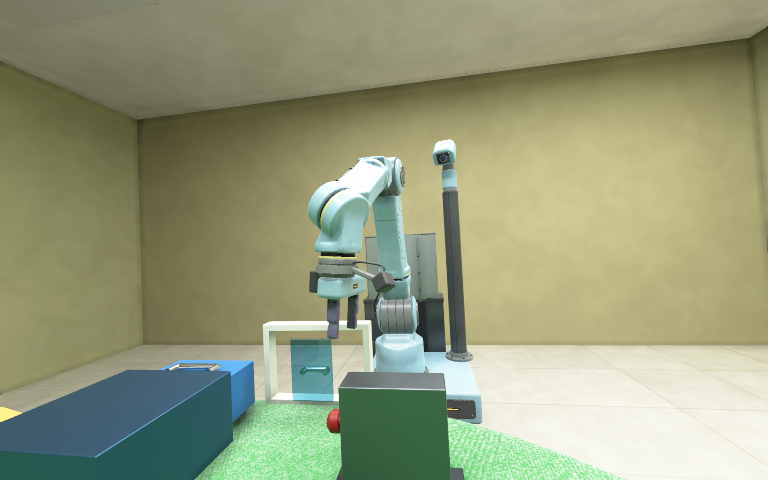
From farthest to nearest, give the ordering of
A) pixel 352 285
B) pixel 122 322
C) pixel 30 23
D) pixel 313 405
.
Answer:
pixel 122 322
pixel 30 23
pixel 313 405
pixel 352 285

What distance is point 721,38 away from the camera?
2865 millimetres

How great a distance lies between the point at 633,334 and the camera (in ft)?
9.786

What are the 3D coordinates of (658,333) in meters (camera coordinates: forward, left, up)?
(2.949, -2.767, -0.943)

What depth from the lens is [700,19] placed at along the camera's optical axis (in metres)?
2.594

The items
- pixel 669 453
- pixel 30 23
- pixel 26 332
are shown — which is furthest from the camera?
pixel 26 332

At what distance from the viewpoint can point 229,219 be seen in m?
3.692

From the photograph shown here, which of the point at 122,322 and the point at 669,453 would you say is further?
the point at 122,322

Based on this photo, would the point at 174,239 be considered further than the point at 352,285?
Yes

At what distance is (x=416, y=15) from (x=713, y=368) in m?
3.768

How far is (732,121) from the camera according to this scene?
2885 mm

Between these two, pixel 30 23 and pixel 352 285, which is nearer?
pixel 352 285

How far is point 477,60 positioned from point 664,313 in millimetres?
3190

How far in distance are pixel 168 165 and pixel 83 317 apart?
1.989 m

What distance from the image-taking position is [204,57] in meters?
2.767

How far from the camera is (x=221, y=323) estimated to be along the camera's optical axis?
368.3cm

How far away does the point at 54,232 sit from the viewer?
299.7 cm

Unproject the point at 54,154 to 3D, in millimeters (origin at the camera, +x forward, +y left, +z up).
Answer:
(3031, 3414, 886)

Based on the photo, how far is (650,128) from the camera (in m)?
2.993

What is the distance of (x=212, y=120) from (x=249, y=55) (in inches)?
53.85

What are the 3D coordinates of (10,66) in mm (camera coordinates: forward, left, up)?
(2740, 3498, 1625)

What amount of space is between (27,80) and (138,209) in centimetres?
156.0

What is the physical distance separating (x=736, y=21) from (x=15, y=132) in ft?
22.037
